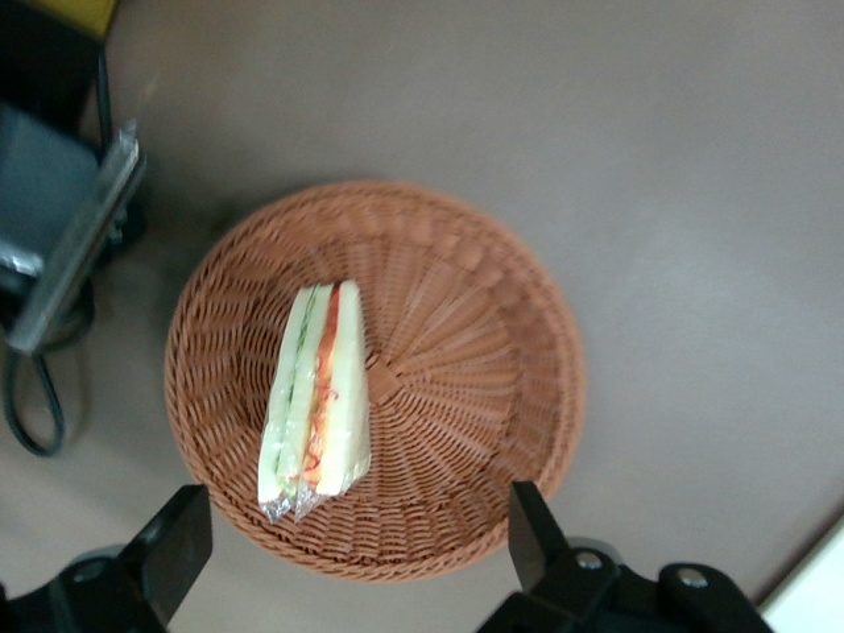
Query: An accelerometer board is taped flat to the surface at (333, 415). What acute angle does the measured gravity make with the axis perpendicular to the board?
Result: Approximately 46 deg
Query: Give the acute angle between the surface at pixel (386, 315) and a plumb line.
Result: Approximately 86 deg
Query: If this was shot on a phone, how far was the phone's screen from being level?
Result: Approximately 11 deg
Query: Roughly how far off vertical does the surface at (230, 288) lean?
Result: Approximately 29 deg
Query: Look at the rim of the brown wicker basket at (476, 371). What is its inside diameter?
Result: Approximately 27.5cm
